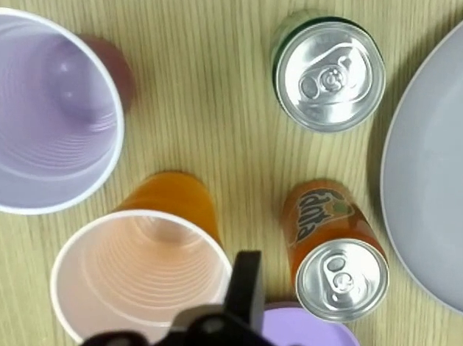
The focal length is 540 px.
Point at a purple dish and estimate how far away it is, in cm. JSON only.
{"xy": [293, 320], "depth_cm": 42.4}
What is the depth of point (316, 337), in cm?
43.0
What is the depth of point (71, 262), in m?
0.273
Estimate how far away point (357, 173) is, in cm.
39.2
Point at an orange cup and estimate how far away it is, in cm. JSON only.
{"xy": [143, 267], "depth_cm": 35.2}
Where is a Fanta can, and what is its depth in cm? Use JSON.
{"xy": [336, 253], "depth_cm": 29.1}
